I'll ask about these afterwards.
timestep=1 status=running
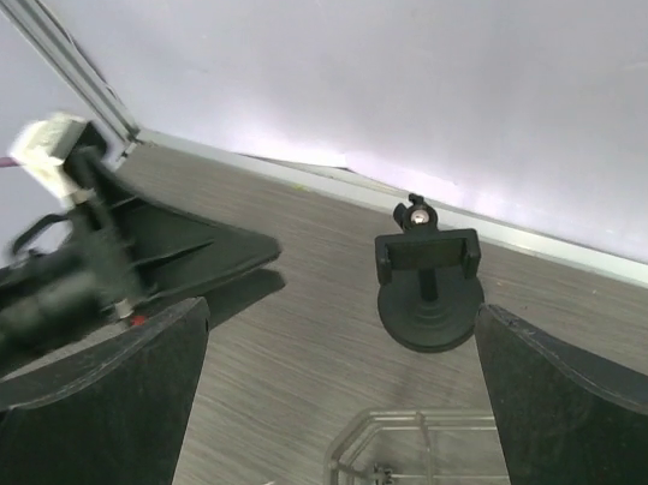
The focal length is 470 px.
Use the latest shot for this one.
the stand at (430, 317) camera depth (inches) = 18.7
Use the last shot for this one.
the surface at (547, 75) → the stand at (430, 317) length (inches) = 9.7
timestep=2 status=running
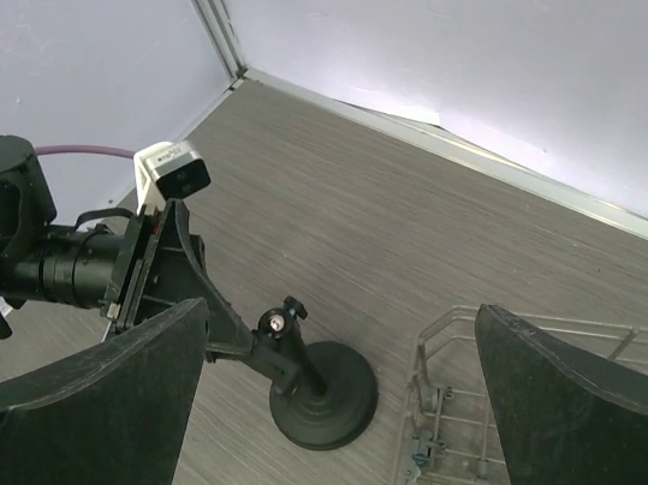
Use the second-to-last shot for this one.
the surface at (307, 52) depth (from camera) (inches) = 18.8
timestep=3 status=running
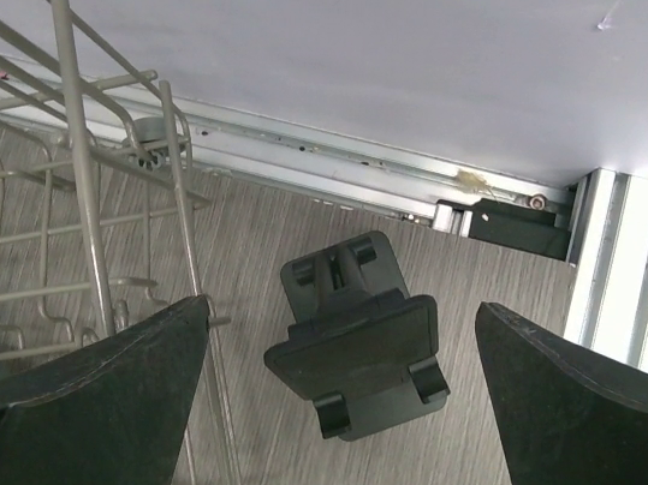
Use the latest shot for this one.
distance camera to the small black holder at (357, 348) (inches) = 7.3
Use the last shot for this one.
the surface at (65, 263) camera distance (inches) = 12.2
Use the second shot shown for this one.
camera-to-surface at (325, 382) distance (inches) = 18.6
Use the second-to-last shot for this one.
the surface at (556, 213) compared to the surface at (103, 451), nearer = surface at (103, 451)
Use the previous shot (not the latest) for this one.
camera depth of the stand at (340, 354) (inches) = 19.5
